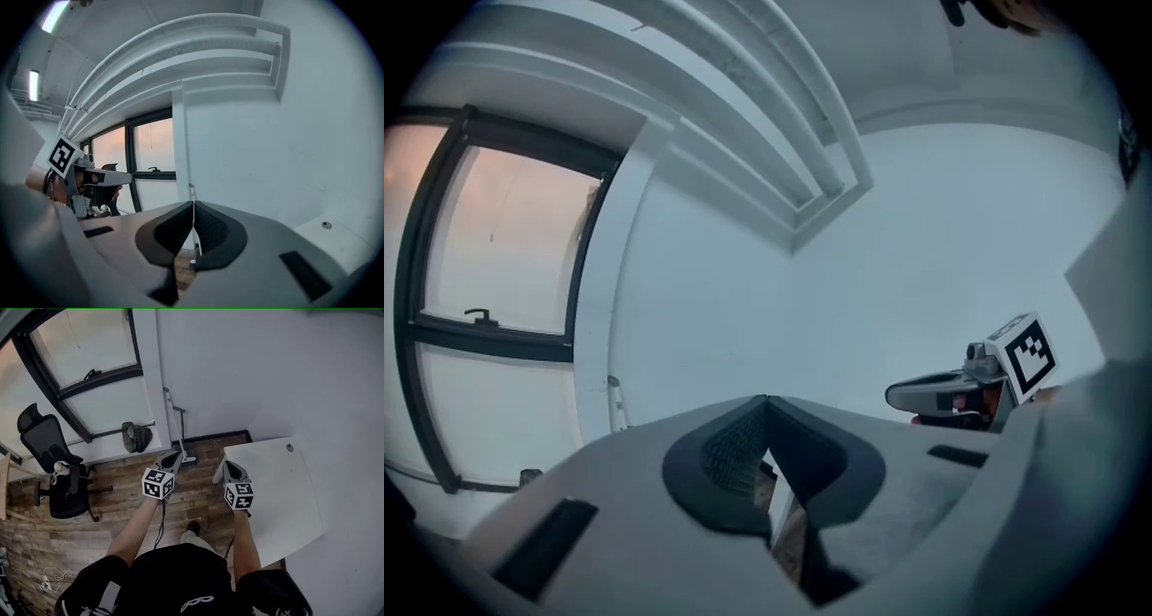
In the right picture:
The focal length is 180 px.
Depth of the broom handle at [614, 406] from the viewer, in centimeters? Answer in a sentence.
From the lens, the broom handle at [614, 406] is about 47.3 centimeters away.
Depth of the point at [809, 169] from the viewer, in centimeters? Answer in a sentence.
From the lens, the point at [809, 169] is about 88.7 centimeters away.
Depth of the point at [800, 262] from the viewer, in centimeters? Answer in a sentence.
From the lens, the point at [800, 262] is about 116.2 centimeters away.
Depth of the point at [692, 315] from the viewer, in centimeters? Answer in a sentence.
From the lens, the point at [692, 315] is about 70.7 centimeters away.
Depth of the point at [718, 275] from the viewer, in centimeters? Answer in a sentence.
From the lens, the point at [718, 275] is about 78.7 centimeters away.
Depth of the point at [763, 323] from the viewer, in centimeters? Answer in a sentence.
From the lens, the point at [763, 323] is about 104.5 centimeters away.
